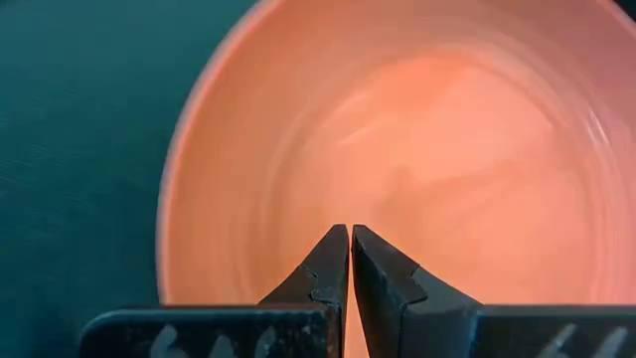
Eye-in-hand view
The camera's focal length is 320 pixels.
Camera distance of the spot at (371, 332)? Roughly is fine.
81 mm
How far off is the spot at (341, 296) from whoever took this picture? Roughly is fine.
63 mm
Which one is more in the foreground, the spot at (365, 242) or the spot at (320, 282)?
The spot at (320, 282)
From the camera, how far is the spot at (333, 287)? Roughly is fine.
63 mm
